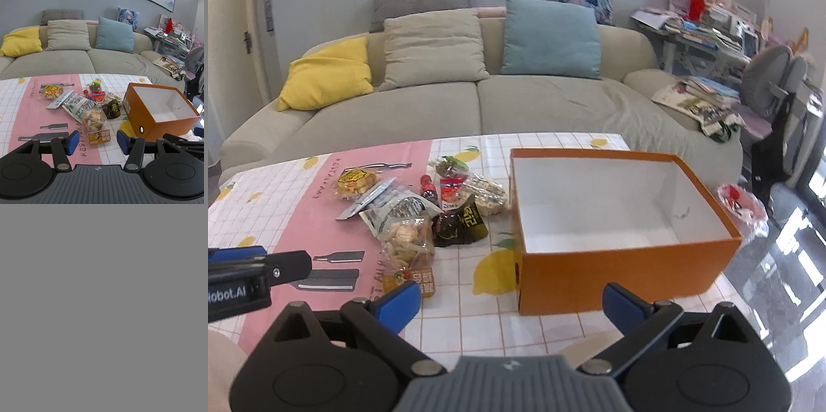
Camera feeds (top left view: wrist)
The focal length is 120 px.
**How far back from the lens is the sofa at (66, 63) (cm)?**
Roughly 77.6 cm from the viewpoint.

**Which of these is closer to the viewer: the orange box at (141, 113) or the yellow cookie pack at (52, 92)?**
The orange box, it seems.

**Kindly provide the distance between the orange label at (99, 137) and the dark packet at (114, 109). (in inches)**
About 5.2 in apart.

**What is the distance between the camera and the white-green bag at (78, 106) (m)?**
Somewhere near 0.399 m.

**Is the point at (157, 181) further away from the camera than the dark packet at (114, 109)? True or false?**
false

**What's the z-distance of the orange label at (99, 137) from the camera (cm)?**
Somewhere near 34.1 cm.

